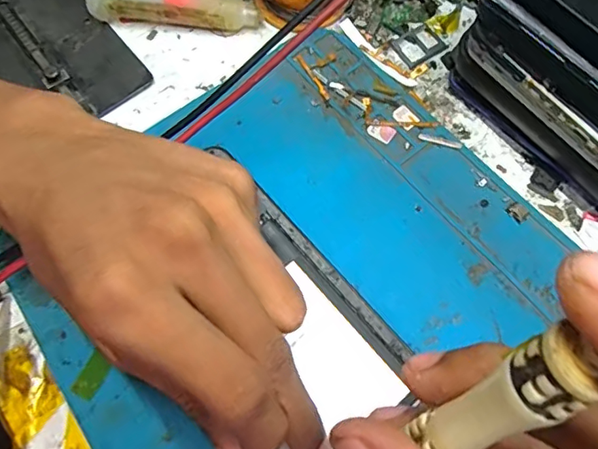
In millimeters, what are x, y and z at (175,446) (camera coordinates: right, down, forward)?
(-45, 81, 191)

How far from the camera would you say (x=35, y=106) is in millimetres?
185

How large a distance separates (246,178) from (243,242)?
3.0 centimetres

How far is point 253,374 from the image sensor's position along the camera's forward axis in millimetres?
133

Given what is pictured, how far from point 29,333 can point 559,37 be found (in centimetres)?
23.7

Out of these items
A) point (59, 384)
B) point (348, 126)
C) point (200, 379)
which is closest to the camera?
point (200, 379)

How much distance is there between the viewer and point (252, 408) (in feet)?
0.43

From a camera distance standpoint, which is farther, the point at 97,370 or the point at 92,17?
the point at 92,17

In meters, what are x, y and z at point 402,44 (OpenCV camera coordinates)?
(0.056, -0.097, 0.255)

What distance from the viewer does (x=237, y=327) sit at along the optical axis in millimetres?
144

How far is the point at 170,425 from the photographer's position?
0.19 metres

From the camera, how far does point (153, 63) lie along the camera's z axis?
26.3cm

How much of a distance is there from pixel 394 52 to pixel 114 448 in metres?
0.22

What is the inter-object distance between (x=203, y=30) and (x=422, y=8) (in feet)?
0.40

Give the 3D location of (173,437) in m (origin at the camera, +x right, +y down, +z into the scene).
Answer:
(-0.046, 0.078, 0.192)

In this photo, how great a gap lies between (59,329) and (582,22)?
0.23 m

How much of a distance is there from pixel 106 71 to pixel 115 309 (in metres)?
0.18

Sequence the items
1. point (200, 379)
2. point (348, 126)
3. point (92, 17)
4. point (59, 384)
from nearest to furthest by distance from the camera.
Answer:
point (200, 379), point (59, 384), point (348, 126), point (92, 17)

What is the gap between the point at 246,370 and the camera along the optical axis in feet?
0.43

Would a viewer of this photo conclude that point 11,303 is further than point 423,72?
No

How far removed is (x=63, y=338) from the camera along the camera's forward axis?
0.21 metres

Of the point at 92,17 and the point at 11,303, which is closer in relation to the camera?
the point at 11,303

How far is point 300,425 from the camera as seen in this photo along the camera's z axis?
0.16 metres
